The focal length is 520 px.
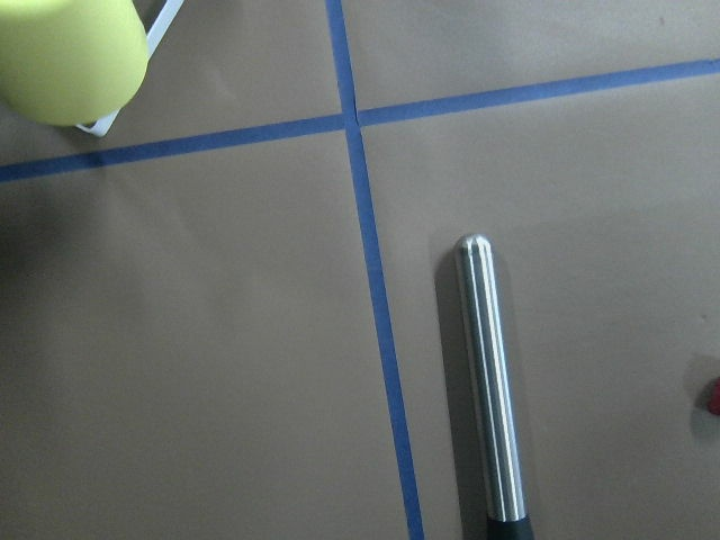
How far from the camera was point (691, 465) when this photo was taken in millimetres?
342

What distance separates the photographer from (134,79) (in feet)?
0.788

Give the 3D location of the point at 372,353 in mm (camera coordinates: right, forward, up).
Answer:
(8, 331, -51)

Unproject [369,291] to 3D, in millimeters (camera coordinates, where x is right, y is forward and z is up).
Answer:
(6, 329, -12)

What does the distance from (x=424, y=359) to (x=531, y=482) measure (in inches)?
4.19

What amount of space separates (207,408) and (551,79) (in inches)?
11.79

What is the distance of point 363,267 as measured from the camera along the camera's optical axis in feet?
1.079

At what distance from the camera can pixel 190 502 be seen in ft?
1.081

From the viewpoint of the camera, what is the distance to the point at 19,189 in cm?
31.8

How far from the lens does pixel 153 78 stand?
0.320m

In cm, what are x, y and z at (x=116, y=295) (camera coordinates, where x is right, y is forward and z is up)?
(-15.1, 32.3, -1.4)

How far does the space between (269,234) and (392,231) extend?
0.251ft

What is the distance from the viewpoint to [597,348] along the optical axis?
33.7cm

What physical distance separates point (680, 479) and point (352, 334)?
0.236 metres

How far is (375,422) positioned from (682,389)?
0.661ft

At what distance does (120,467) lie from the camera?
32.7cm

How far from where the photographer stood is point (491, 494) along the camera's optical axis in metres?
0.322

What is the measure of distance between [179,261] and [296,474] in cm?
15.3
